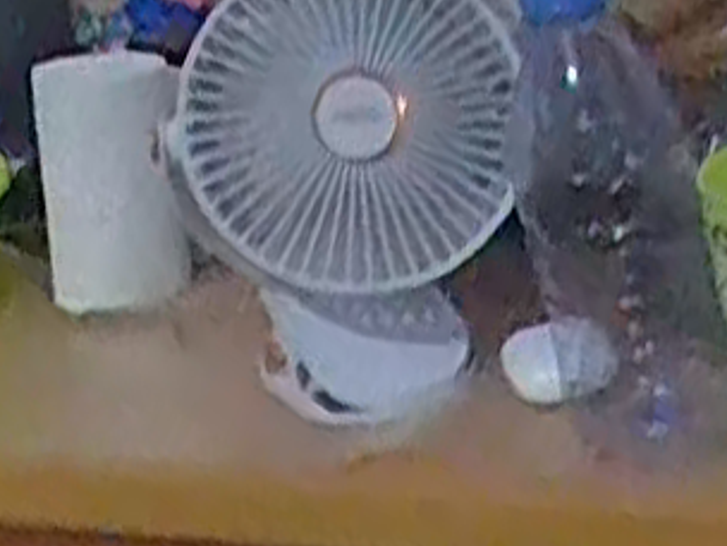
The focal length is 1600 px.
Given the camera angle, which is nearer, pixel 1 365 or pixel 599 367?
pixel 599 367

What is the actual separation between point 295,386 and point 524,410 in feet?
0.363

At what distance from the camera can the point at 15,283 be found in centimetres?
91.8

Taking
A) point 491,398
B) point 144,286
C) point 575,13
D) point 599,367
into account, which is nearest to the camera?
point 575,13

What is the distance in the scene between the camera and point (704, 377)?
0.620 meters

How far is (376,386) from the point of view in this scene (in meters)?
0.725

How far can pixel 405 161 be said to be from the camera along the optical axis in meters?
0.680

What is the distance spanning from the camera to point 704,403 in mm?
624

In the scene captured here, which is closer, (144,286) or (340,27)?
(340,27)

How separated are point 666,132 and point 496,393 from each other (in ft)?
0.602

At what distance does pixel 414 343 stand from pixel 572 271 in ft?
0.358

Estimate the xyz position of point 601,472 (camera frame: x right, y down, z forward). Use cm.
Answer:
(9.6, 8.0, 64.3)

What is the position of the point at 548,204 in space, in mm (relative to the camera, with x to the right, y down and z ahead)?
(73, -27, 634)

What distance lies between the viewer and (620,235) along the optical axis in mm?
619

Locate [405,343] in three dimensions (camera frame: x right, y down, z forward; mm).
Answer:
(19, 32, 728)

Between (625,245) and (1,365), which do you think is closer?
(625,245)

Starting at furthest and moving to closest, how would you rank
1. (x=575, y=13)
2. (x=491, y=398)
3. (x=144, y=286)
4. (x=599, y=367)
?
(x=144, y=286)
(x=491, y=398)
(x=599, y=367)
(x=575, y=13)

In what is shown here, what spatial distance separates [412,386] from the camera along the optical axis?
72.3 centimetres

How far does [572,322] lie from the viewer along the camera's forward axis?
65.5cm

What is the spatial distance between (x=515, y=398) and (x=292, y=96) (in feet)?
0.543

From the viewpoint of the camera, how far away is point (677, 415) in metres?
0.631

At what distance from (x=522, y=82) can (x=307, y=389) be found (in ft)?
0.596

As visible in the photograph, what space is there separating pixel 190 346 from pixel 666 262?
292 millimetres
